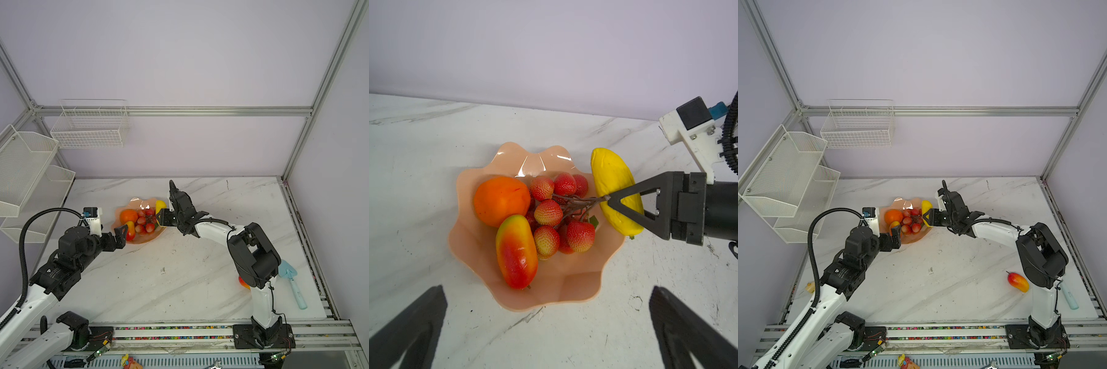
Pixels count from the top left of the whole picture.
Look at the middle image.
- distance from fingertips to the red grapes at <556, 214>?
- 0.191m
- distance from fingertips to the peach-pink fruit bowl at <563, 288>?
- 0.190m
